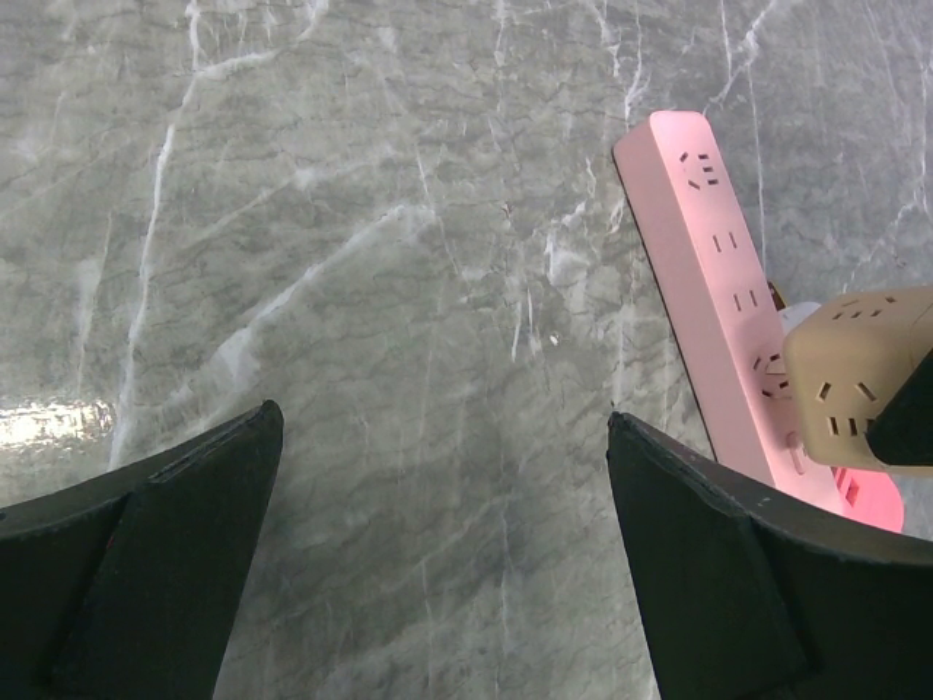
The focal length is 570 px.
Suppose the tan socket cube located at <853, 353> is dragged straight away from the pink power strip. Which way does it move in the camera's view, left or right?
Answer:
Right
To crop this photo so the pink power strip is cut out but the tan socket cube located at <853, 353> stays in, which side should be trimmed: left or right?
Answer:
Left
